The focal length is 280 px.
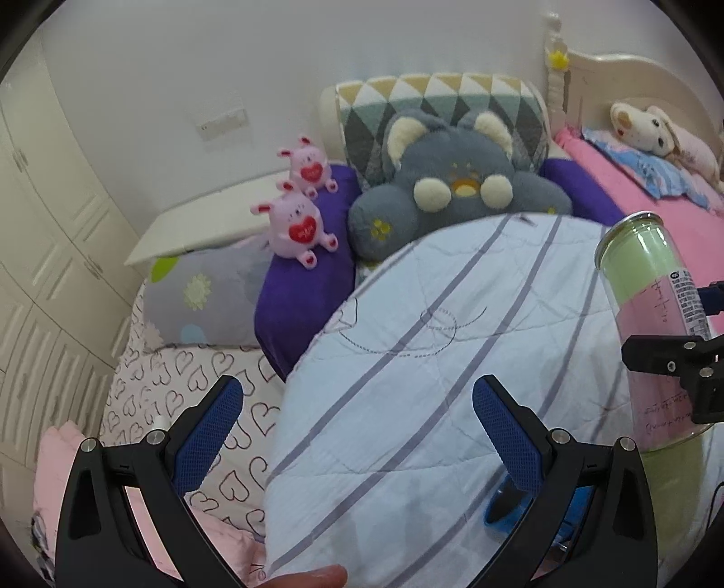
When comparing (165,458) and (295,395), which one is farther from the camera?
(295,395)

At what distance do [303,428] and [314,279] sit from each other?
334 millimetres

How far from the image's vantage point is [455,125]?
650mm

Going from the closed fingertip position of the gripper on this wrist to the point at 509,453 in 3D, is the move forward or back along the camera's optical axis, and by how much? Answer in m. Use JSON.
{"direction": "back", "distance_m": 0.058}

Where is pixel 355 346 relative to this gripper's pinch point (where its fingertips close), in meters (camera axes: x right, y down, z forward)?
(-0.001, 0.008, 0.105)

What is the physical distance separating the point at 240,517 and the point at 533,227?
80.9 centimetres

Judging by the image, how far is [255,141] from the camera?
941mm

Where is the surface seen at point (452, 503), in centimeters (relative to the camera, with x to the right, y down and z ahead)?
(6.5, 14.0, 14.3)

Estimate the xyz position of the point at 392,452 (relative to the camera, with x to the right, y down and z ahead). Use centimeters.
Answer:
(2.5, 11.1, 17.5)

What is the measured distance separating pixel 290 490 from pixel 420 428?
109 mm

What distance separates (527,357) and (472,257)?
0.391ft

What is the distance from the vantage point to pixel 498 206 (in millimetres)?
632

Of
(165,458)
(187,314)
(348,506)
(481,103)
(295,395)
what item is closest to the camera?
(165,458)

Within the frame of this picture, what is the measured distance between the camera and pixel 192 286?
0.787 metres

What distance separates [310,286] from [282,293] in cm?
5.2

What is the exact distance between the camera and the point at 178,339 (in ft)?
2.652

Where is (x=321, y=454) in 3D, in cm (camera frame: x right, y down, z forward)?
(-2.6, 11.7, 18.3)

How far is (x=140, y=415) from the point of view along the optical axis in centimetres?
68.6

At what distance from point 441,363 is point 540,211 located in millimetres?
620

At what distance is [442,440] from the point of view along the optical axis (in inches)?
6.83

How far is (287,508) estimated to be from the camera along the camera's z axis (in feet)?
0.525

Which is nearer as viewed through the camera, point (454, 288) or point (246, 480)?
point (454, 288)

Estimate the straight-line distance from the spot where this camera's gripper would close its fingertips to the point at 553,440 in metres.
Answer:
0.093

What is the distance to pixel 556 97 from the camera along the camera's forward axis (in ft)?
2.036

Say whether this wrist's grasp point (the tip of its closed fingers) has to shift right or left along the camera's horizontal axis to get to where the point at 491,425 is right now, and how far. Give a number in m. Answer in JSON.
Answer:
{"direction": "right", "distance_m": 0.051}

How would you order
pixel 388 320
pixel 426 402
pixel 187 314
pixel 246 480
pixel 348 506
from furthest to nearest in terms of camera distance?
pixel 187 314
pixel 246 480
pixel 388 320
pixel 426 402
pixel 348 506
